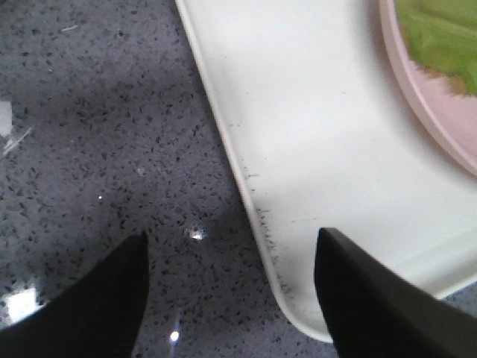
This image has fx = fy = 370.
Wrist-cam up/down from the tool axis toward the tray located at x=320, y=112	Up
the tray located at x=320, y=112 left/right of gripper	Right
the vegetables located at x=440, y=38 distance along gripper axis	93 mm
